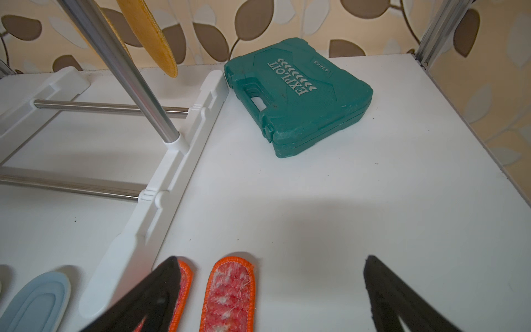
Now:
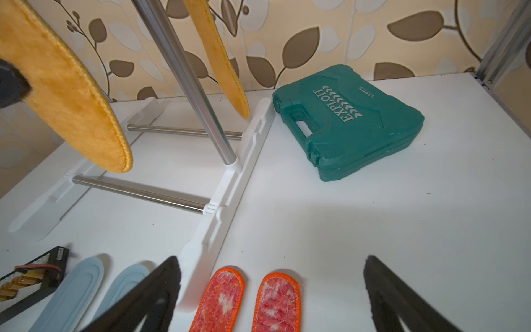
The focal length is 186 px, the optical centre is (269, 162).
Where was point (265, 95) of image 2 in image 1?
[216, 68]
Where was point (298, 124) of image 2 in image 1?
[253, 99]
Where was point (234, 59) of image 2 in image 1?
[178, 25]
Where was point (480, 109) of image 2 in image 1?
[418, 87]
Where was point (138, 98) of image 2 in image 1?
[54, 70]
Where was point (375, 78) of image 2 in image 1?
[330, 55]
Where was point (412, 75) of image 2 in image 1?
[363, 54]
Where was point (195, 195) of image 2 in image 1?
[130, 182]
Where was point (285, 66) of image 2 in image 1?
[239, 38]
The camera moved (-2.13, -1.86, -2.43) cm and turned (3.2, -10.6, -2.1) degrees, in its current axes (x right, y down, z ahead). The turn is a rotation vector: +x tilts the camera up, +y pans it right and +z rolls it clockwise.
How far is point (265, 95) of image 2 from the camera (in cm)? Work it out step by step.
Match in image 1: (216, 68)
Lens distortion: small, but non-square pixels can throw off triangulation
Depth by eye ~ 53.1 cm
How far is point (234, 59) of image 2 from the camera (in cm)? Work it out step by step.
Match in image 1: (178, 25)
Lens distortion: small, but non-square pixels can throw off triangulation
Depth by eye ~ 50.9 cm
